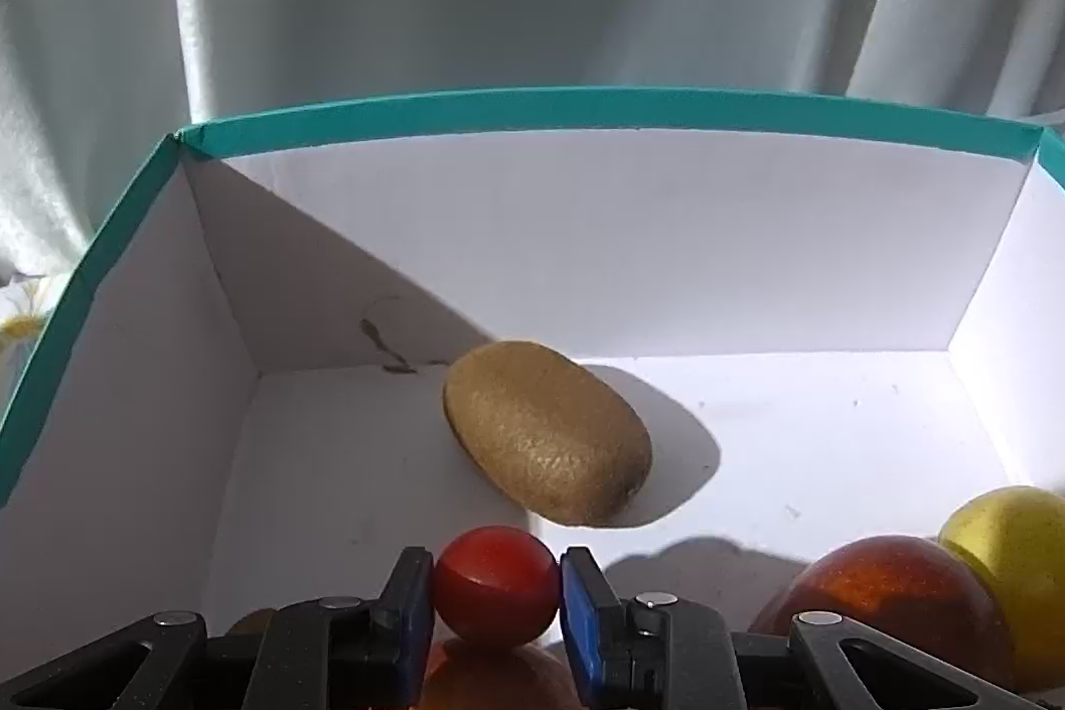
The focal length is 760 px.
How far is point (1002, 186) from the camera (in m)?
0.21
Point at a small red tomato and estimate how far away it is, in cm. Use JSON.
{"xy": [497, 587], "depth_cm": 13.5}
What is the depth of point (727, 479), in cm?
23.8
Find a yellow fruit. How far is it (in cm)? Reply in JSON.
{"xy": [1029, 542], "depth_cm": 15.7}
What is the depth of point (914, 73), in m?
0.35
